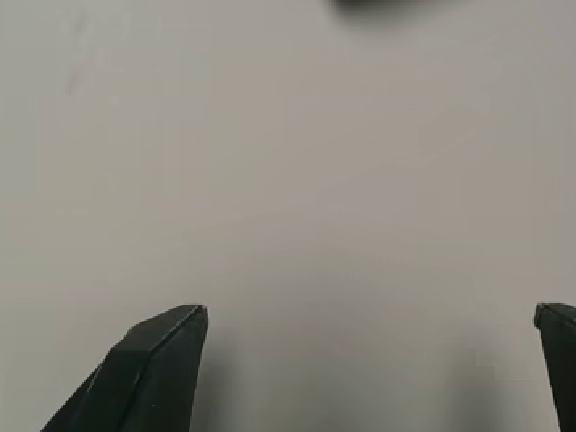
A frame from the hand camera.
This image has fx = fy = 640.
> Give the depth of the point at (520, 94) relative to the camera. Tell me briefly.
202 mm from the camera.
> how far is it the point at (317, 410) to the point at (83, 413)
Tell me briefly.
Roughly 94 mm in a straight line.
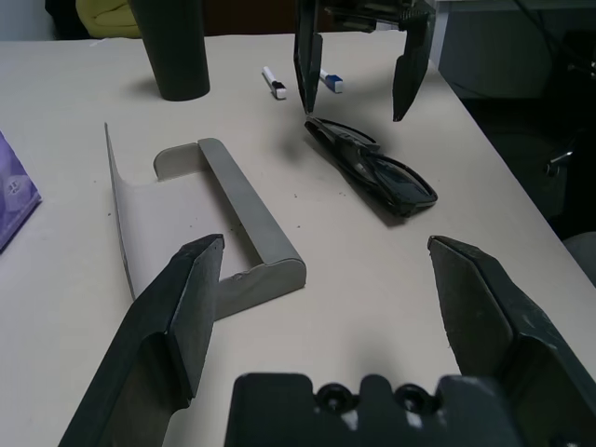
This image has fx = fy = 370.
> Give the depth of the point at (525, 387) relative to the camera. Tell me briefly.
76 mm from the camera.
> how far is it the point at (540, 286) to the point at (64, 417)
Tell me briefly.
Roughly 240 mm in a straight line.
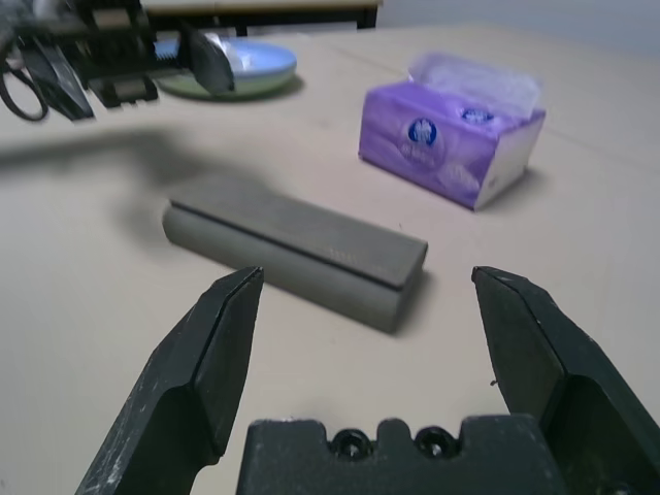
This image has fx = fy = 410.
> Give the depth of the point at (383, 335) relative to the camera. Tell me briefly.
213 mm from the camera.
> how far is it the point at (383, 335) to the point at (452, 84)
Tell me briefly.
Roughly 235 mm in a straight line.
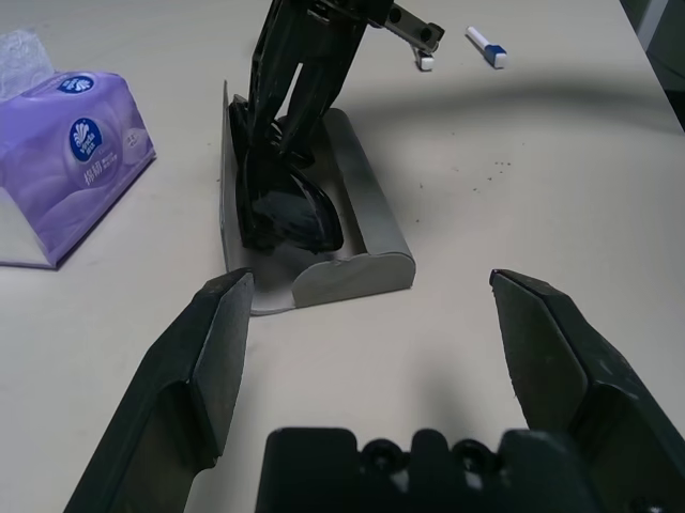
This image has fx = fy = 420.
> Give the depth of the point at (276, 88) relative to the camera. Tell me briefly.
186 mm from the camera.
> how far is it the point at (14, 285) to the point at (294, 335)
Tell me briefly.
Roughly 161 mm in a straight line.
